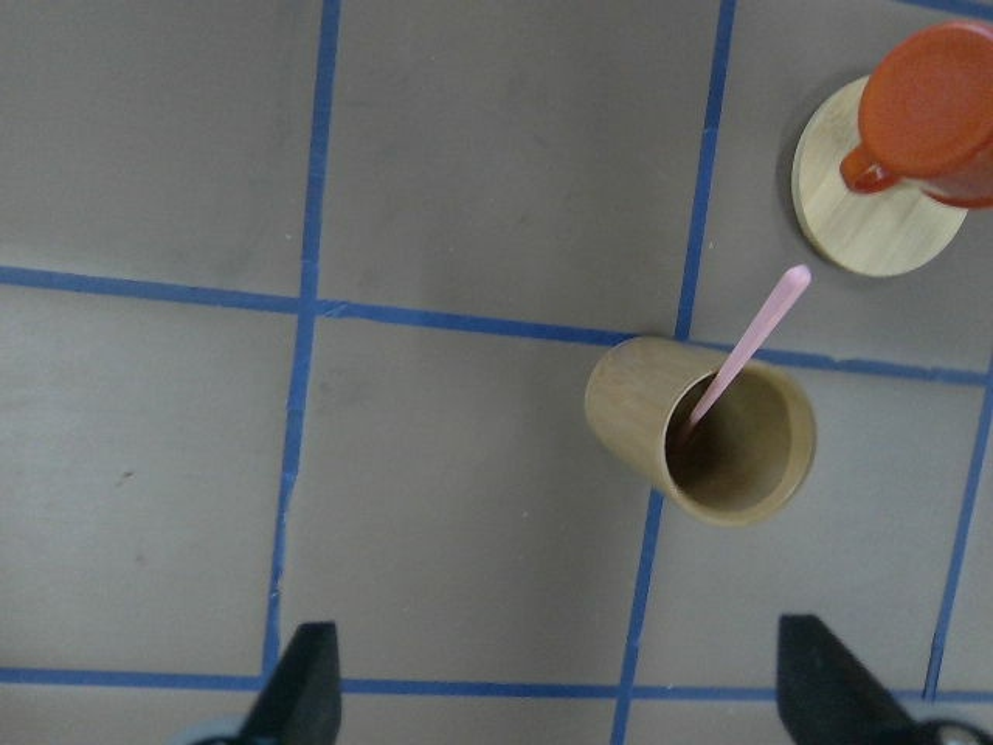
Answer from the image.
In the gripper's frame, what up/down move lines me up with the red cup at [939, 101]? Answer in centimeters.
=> The gripper should go 15.7 centimeters up.
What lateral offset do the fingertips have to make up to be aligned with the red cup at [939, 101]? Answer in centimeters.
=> 17.8 centimeters right, approximately.
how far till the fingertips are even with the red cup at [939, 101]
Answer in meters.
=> That'd be 0.169 meters.
